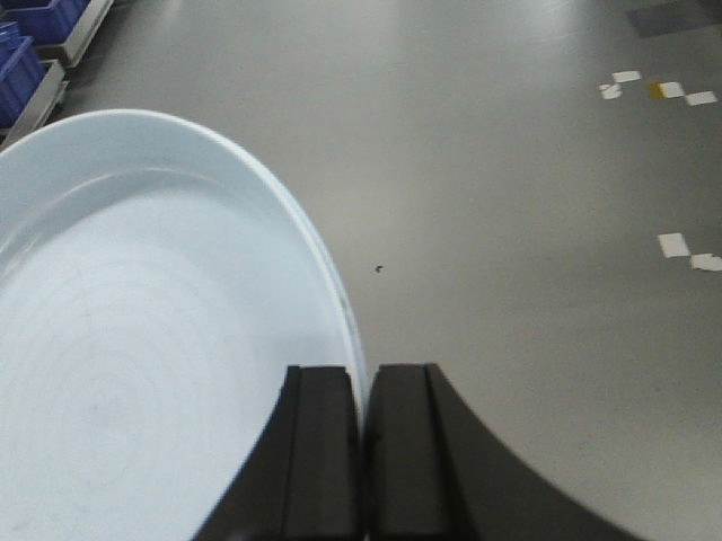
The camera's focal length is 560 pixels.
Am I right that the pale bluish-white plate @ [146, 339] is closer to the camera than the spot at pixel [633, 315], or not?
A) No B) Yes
B)
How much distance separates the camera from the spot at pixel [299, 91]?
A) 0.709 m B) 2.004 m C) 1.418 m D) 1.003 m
B)
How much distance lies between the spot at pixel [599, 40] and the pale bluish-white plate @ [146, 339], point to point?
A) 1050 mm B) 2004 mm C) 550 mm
B)
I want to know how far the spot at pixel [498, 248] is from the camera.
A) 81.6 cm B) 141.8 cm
B)
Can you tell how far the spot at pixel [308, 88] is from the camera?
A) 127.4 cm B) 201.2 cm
B)
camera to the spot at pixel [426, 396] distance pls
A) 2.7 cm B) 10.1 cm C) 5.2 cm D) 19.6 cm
B)
